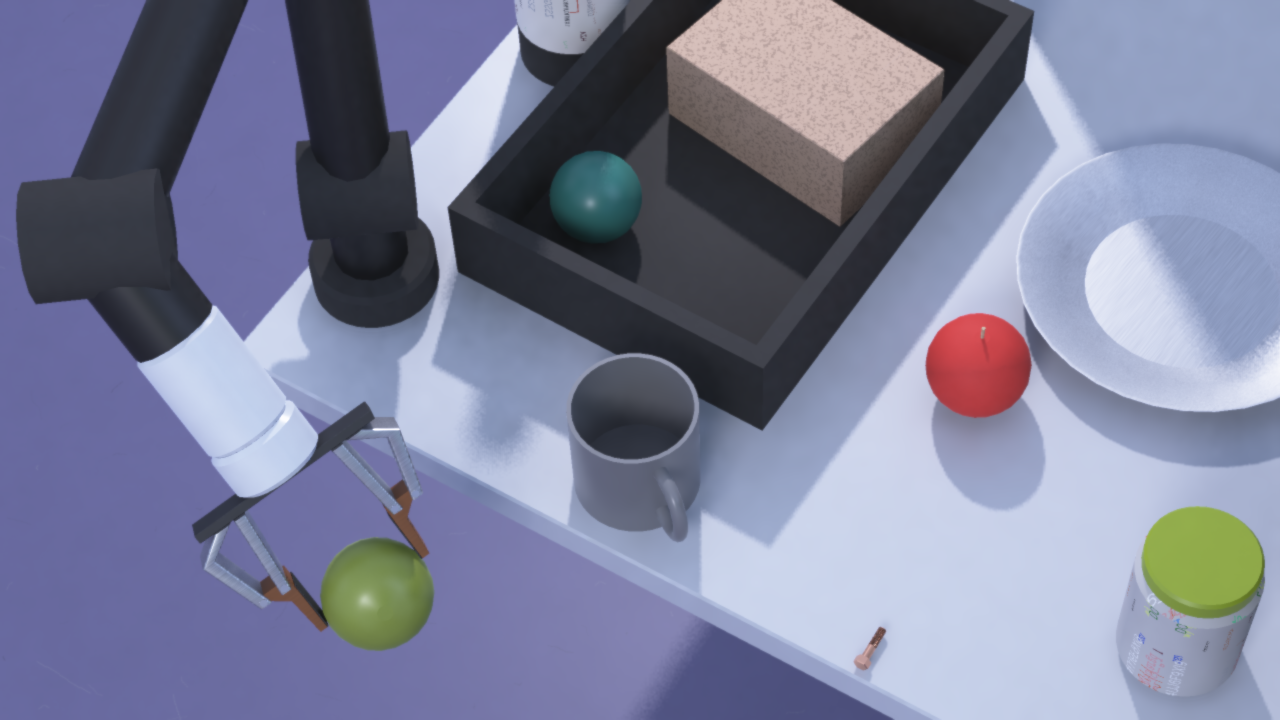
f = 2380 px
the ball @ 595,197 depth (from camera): 1.7 m
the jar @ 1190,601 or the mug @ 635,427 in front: the jar
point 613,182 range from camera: 1.7 m
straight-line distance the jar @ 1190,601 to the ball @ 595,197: 0.5 m
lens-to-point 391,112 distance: 2.8 m
